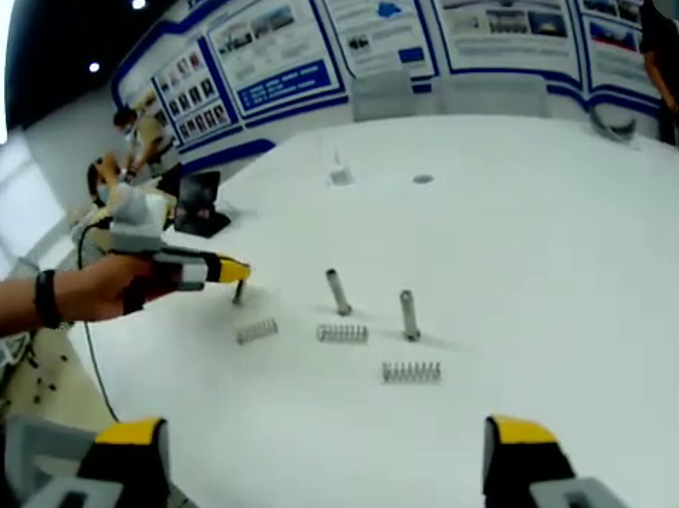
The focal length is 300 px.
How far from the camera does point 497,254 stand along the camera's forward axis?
1.094 feet

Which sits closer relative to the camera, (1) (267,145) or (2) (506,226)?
(2) (506,226)

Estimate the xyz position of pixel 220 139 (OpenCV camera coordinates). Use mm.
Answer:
(-1306, -1311, 2997)

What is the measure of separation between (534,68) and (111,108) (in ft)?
17.08

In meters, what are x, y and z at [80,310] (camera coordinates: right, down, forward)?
(-0.283, 0.053, 0.231)

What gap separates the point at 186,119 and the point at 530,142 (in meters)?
3.54

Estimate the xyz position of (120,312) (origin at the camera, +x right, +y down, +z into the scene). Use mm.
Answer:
(-252, 62, 271)

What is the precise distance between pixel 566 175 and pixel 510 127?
1.207 feet

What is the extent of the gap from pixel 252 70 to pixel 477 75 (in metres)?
2.20

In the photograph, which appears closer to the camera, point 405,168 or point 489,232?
point 489,232

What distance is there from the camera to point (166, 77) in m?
2.63

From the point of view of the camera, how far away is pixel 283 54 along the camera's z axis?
6.831 feet

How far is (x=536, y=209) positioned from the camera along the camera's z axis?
0.38 meters

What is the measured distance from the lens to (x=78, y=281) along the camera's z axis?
0.754 feet

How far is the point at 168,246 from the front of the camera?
0.34 m

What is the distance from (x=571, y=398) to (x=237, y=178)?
1011 mm

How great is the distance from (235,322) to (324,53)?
7.597 feet

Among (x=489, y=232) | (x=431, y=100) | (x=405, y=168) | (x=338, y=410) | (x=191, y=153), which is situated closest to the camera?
(x=338, y=410)

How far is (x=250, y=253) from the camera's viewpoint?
49.9cm

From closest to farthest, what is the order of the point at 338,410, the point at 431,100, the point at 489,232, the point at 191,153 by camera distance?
the point at 338,410, the point at 489,232, the point at 431,100, the point at 191,153

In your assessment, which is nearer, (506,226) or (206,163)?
(506,226)

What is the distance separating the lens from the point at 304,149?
0.98 meters

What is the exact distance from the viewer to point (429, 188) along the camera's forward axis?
20.23 inches
